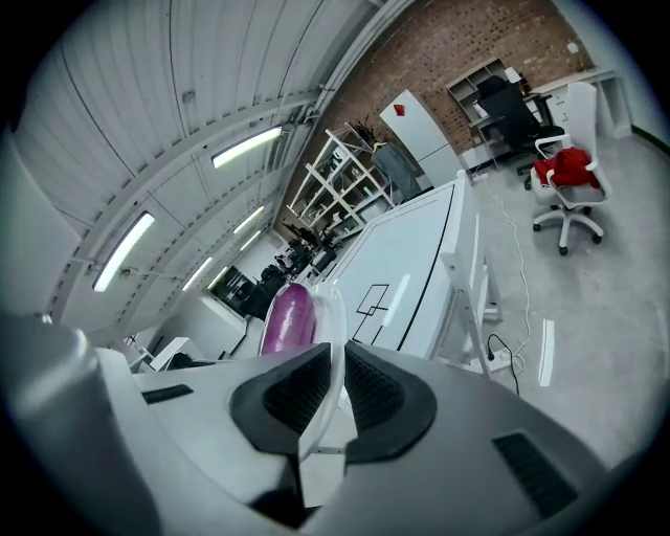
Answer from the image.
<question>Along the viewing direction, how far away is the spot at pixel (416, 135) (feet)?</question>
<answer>4.5 ft</answer>
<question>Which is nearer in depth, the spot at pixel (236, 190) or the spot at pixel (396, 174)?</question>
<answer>the spot at pixel (396, 174)</answer>
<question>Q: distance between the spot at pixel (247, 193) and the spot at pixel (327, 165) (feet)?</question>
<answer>6.7 ft</answer>
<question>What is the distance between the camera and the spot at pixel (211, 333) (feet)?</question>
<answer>14.0 ft</answer>
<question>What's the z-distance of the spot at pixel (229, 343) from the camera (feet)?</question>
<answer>14.8 ft</answer>
